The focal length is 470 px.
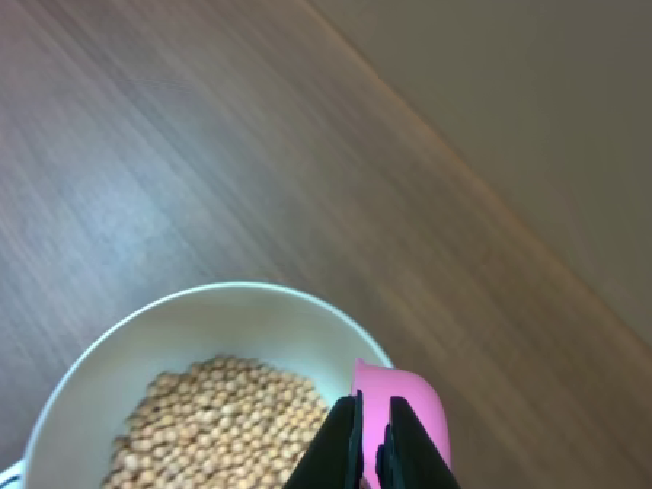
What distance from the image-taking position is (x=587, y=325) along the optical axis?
15.83 inches

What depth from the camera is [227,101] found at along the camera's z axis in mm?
452

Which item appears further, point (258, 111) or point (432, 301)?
point (258, 111)

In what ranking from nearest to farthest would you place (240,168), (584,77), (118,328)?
(118,328) < (584,77) < (240,168)

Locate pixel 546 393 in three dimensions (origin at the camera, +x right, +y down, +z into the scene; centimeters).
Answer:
(17.8, 12.0, 36.2)

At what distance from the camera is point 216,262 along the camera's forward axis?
1.208 feet

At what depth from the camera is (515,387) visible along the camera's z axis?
361 millimetres

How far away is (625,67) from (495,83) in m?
0.111

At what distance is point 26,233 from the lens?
13.89 inches

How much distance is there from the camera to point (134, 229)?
0.370 metres

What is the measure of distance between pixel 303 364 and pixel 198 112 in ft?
0.864

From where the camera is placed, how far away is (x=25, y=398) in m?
0.302

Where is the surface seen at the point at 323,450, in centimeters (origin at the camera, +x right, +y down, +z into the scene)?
(0.0, 3.0, 6.9)

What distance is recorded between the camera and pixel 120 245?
1.185 feet

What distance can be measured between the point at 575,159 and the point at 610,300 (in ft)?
0.457

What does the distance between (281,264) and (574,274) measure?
275 millimetres

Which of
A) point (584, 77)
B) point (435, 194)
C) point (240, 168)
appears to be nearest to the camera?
point (584, 77)

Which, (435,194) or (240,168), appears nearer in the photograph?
(240,168)

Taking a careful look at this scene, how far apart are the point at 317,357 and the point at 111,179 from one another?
0.228 m

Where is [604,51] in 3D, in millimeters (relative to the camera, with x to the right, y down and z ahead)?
(201, -140, 320)

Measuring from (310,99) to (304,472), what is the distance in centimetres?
44.6

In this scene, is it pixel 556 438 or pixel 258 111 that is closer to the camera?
pixel 556 438

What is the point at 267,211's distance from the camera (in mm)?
399
